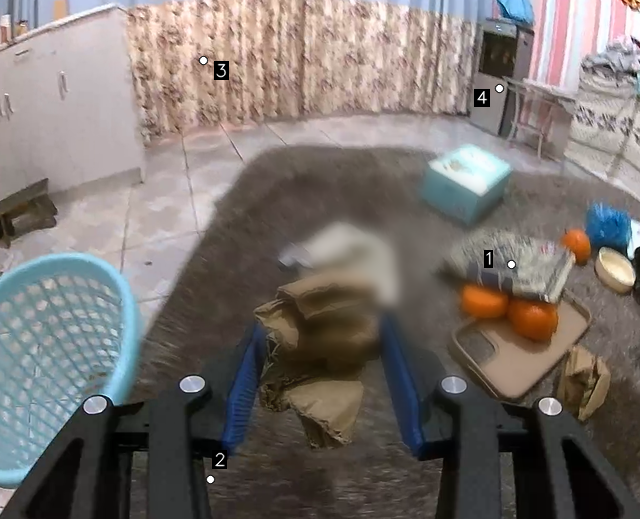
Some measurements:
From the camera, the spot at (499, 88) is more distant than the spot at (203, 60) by 0.43 meters.
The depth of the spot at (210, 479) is 0.15 meters.
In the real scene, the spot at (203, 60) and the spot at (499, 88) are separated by 2.28 meters, point to point.
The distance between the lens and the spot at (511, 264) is 0.25 meters.
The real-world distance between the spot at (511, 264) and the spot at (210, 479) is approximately 0.27 meters.
